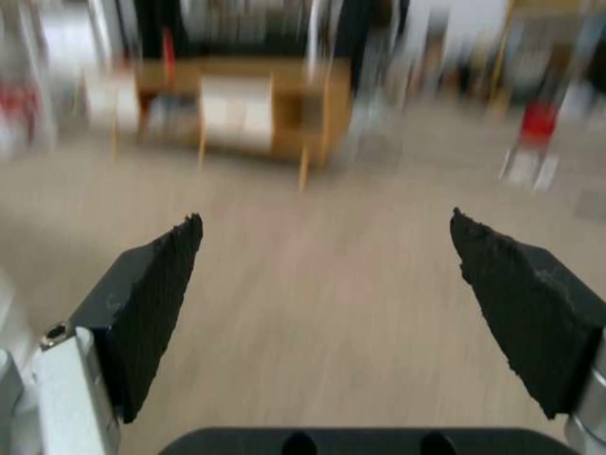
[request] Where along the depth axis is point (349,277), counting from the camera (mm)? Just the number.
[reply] 864
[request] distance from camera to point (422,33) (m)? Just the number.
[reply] 3.319
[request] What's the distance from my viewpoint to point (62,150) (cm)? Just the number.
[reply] 169.8
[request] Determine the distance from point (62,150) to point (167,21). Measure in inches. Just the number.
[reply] 42.1
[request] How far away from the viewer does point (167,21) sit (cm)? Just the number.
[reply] 228.6
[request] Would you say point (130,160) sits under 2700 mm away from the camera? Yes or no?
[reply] Yes
